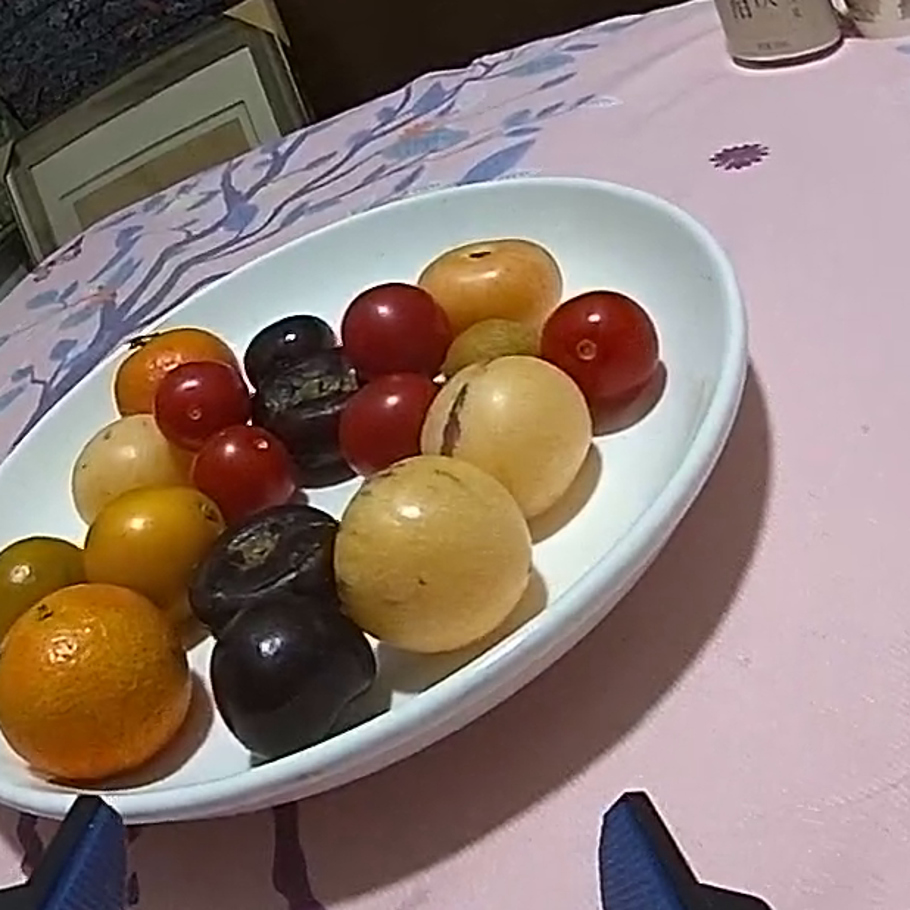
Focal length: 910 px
Question: Determine whether the plate at pixel (610, 237) is down or up from the pale round fruit at pixel (430, 542) in the image.
Answer: up

Question: With the gripper camera view in mind, would the pale round fruit at pixel (430, 542) be narrower than 3.3 in? (yes/no)
Answer: Yes.

Question: Keeping the plate at pixel (610, 237) where it is, which way must the pale round fruit at pixel (430, 542) be moved to reach it, right or left?
Answer: right

Question: To get the pale round fruit at pixel (430, 542) over to the plate at pixel (610, 237), would it have to move closer to the camera or farther from the camera?
Answer: farther

